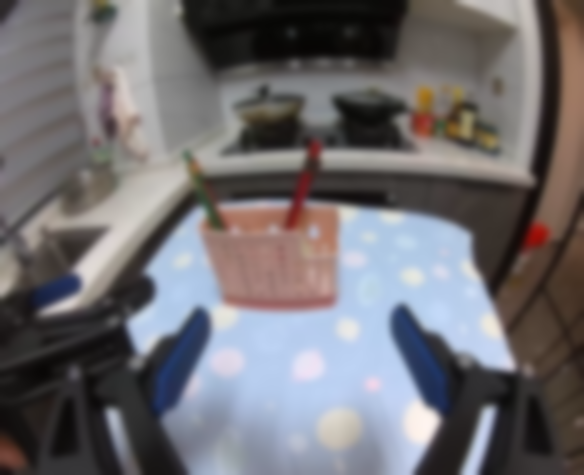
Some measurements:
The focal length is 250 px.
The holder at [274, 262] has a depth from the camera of 32.3 centimetres.
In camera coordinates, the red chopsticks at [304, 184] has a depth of 31.3 centimetres.
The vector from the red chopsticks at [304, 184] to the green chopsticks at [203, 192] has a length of 14.2 centimetres.
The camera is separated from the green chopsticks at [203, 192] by 33.5 centimetres.
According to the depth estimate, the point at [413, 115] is 100.9 centimetres from the camera.
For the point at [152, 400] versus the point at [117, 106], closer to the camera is the point at [152, 400].
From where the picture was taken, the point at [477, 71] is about 86.6 centimetres away.
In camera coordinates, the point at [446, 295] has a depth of 36.0 centimetres.
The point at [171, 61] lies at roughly 71.1 centimetres from the camera.
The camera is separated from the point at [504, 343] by 26.1 centimetres.
